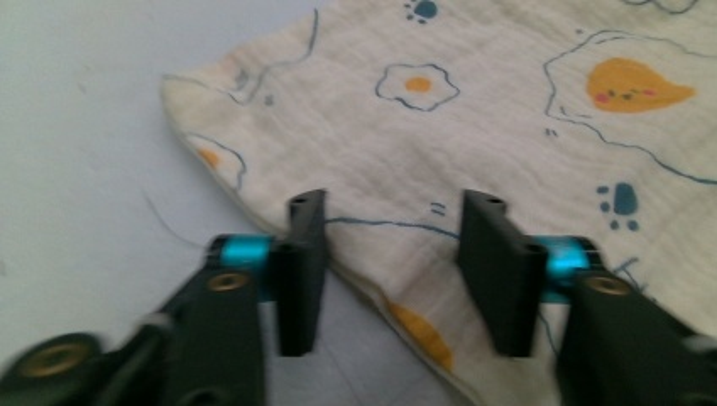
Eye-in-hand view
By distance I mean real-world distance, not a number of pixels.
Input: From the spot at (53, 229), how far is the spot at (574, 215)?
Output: 6.1 inches
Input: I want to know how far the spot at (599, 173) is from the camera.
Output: 4.3 inches
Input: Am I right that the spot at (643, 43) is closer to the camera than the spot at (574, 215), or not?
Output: Nope
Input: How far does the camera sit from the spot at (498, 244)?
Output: 3.0 inches
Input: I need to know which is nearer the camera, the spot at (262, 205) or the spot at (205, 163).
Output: The spot at (262, 205)
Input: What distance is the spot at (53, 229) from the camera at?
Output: 4.5 inches
